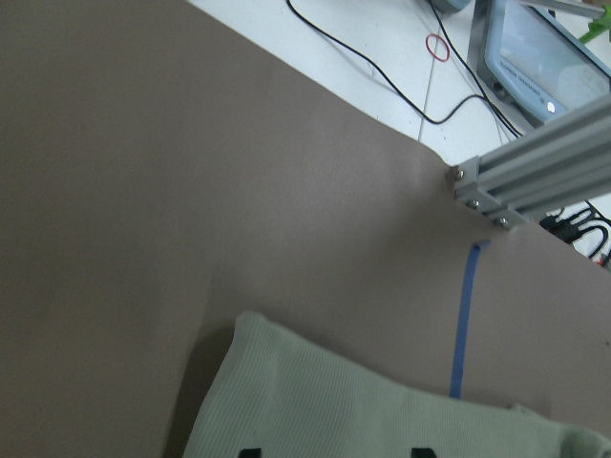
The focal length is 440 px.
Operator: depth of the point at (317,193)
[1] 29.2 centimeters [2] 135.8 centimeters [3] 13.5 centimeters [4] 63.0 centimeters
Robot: [1]
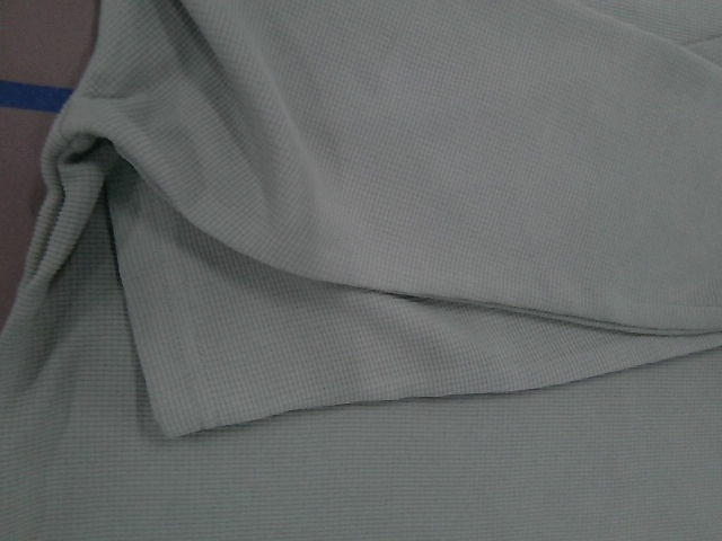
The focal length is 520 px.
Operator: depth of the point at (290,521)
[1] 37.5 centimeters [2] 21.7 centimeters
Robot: [2]
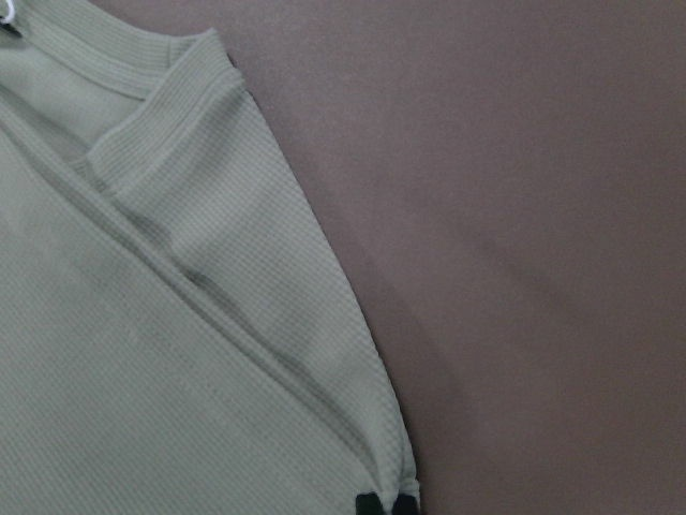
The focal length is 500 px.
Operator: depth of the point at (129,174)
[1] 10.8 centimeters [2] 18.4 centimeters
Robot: [2]
